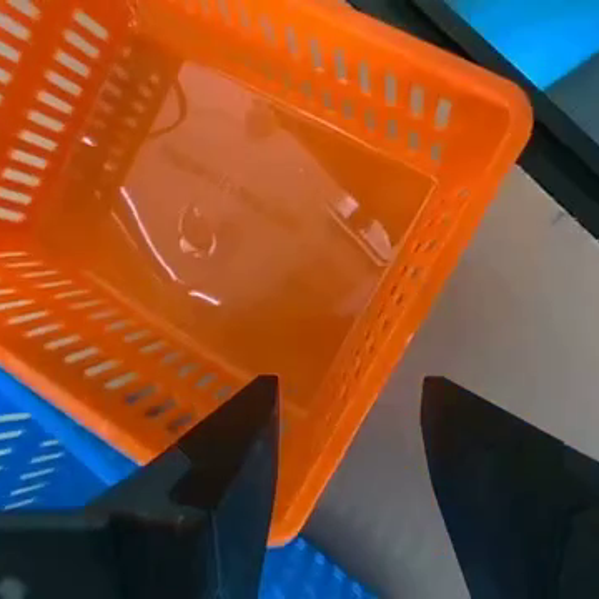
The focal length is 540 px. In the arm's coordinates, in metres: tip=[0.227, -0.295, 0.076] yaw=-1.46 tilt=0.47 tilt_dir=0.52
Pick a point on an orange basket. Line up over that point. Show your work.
Orange basket: pixel (182, 250)
Where the gripper would land: (355, 395)
Offset right in the picture ~ -0.071 m
Offset up in the picture ~ 0.046 m
Picture right, in the arm's axes = (cos(yaw), sin(yaw)) = (cos(-1.46), sin(-1.46)) = (0.111, -0.994)
Picture up, in the arm's axes = (-sin(yaw), cos(yaw)) = (0.994, 0.111)
Move = offset right * picture right + offset up * picture up = -0.071 * (0.111, -0.994) + 0.046 * (0.994, 0.111) = (0.038, 0.076) m
Target = tip + move = (0.227, -0.295) + (0.038, 0.076) = (0.265, -0.219) m
Length of the move = sqrt(0.038**2 + 0.076**2) = 0.085 m
Already lined up (within 0.02 m)? 0.085 >= 0.02, so no
